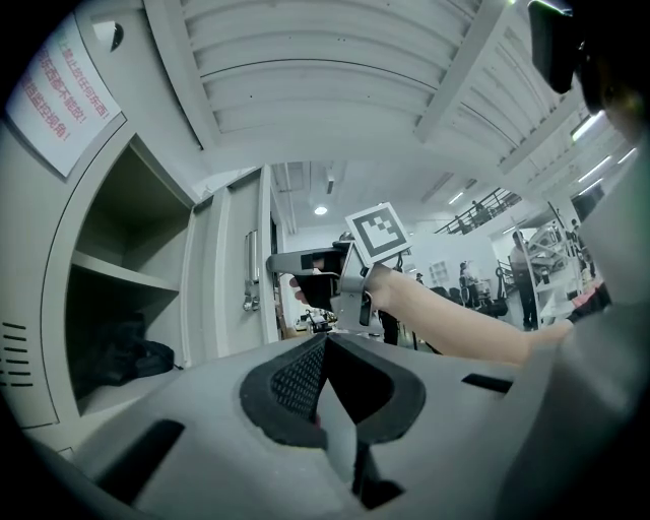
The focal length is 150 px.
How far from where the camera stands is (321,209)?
549.0 centimetres

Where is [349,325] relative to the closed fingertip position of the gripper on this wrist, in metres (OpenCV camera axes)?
(0.022, 0.030, 0.070)

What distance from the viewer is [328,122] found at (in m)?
1.017

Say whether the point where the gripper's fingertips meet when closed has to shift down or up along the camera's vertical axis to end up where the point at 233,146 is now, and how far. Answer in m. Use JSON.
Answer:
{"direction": "up", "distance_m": 0.873}

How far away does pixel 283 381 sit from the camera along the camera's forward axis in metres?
0.062

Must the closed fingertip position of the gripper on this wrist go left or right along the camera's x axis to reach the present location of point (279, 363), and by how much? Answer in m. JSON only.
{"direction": "left", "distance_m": 0.031}

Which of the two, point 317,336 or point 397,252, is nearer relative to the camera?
point 317,336

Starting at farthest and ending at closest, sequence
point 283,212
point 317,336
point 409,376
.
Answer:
1. point 283,212
2. point 317,336
3. point 409,376

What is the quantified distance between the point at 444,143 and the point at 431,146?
159 millimetres

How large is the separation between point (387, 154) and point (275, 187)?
376.2cm

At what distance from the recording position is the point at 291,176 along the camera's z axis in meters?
4.005

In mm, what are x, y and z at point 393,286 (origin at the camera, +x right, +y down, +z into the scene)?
(92, 39, 196)

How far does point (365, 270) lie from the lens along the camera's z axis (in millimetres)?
162

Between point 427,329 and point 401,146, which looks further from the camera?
point 401,146

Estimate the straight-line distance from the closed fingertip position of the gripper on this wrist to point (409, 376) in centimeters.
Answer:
6.4

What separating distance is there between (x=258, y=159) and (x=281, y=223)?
4.591 meters

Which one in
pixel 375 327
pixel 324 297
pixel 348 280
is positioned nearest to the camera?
pixel 348 280

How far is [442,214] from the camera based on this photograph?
228.39 inches

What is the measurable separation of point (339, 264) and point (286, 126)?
1.356 m

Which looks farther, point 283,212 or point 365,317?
point 283,212

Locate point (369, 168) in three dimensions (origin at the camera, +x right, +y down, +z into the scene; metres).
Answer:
(1.250, -2.614, 3.972)

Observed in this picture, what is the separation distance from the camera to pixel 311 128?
985mm

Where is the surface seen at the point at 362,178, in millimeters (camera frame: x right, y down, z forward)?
(1109, -2464, 4327)

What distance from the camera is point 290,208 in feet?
16.794

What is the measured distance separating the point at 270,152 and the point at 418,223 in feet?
23.182

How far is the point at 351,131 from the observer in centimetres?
102.8
